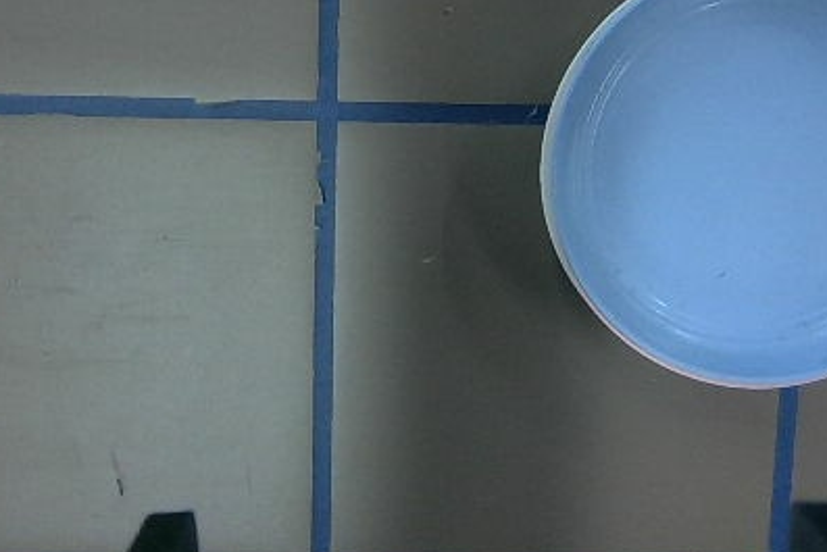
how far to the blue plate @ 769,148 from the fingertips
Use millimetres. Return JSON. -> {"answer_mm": 365}
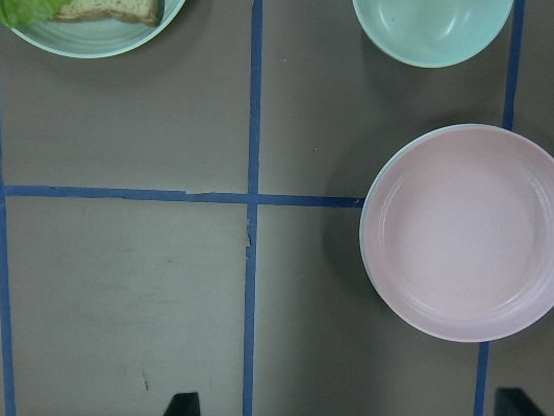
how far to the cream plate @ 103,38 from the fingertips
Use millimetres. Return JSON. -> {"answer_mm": 404}
